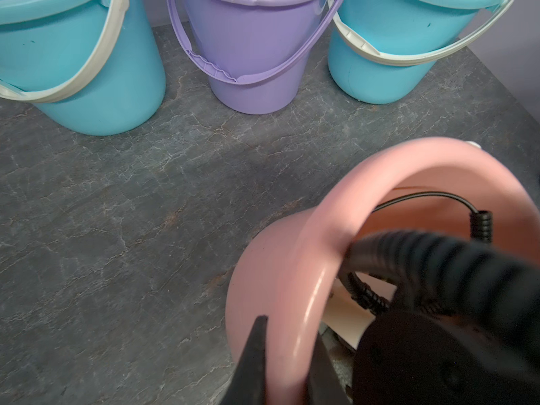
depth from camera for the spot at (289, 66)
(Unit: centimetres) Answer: 26.8
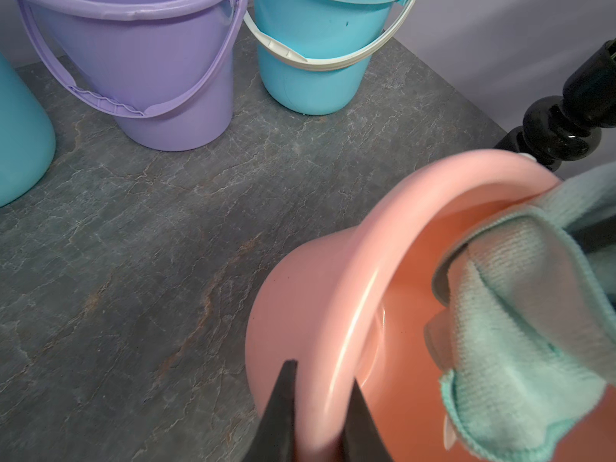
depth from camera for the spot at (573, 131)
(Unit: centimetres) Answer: 35.5
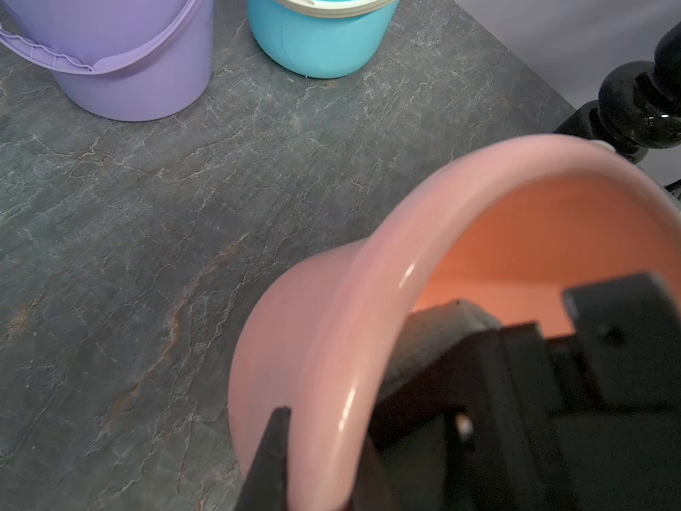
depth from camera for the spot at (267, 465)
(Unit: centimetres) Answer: 7.0
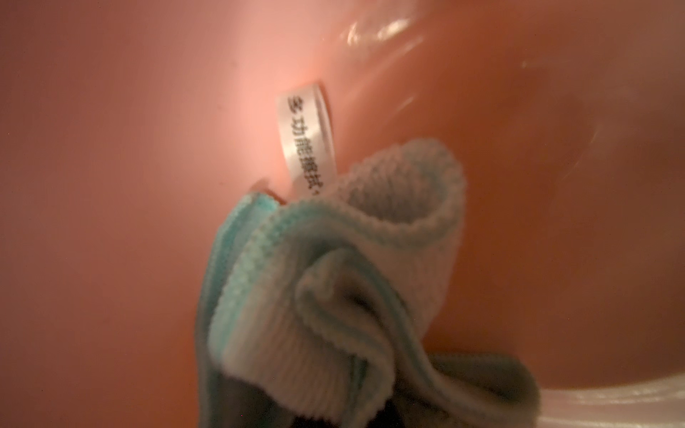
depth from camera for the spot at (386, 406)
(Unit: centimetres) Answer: 6.3
